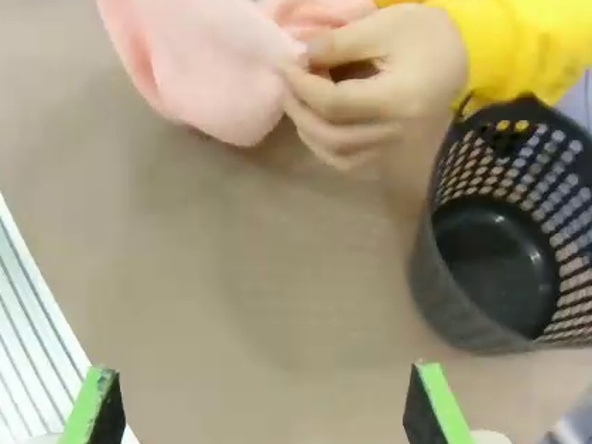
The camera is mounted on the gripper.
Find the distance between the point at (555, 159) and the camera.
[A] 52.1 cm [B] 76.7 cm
A
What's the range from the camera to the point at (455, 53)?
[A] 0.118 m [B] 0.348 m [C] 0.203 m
B
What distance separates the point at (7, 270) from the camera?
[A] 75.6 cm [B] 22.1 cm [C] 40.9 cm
A
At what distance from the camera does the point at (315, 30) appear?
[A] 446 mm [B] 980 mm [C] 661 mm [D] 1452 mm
C
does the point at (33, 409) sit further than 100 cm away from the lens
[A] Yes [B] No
B
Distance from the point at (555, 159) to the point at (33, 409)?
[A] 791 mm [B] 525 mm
A
